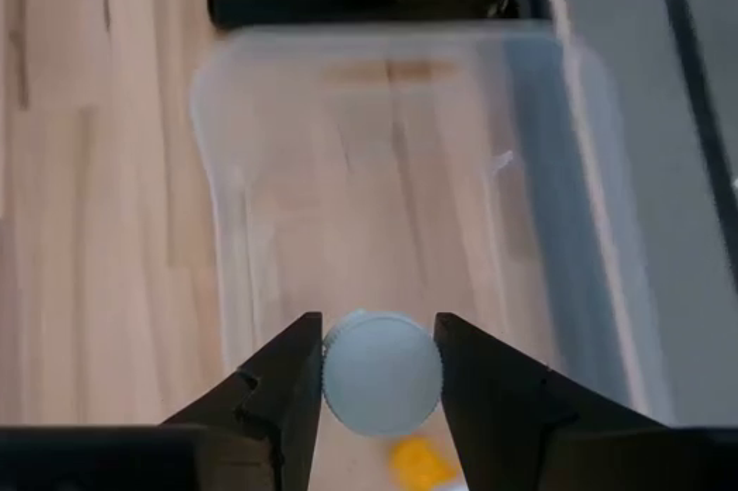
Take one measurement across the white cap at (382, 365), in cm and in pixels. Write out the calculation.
True size ≈ 2.5 cm
Edges: (382, 313), (382, 435)
Size in pixels = 435 - 313 = 122 px
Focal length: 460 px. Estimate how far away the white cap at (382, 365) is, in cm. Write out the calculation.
Depth = focal length · true size / size in pixels = 460 · 2.5 / 122 = 9.4 cm
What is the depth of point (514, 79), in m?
0.232
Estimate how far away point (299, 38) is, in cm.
23.1
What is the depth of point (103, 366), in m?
0.200
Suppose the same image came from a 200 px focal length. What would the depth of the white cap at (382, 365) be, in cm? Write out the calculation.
Depth = focal length · true size / size in pixels = 200 · 2.5 / 122 = 4.1 cm
